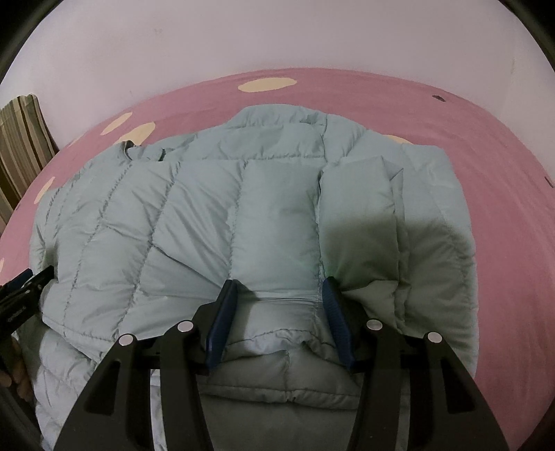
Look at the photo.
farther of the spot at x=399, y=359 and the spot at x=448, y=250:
the spot at x=448, y=250
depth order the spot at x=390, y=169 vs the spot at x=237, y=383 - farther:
the spot at x=390, y=169
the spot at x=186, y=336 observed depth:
0.07 metres
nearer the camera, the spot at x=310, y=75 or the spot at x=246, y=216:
the spot at x=246, y=216
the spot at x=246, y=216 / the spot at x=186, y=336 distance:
0.08 metres
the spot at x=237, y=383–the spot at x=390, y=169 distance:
0.15 metres
